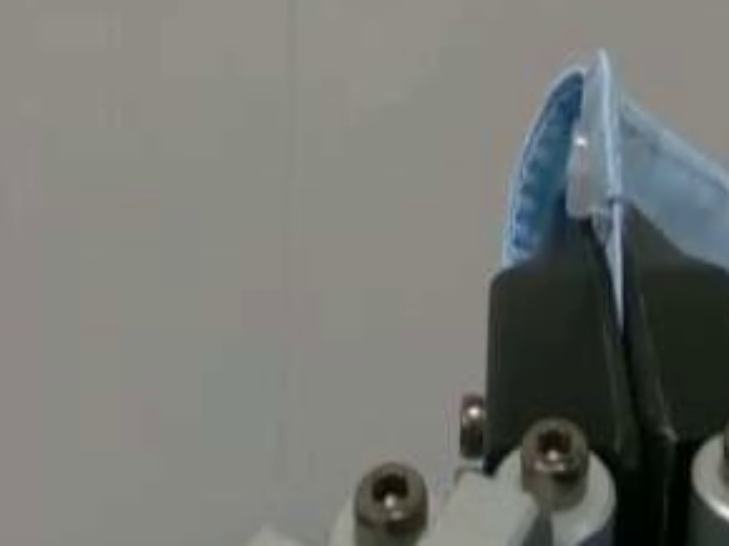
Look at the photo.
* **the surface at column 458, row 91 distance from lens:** 68.7 cm
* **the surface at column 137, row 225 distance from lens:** 65.5 cm
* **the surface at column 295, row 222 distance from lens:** 67.7 cm
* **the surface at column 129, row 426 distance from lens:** 67.8 cm
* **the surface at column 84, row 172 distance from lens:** 64.0 cm
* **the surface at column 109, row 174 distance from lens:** 64.4 cm
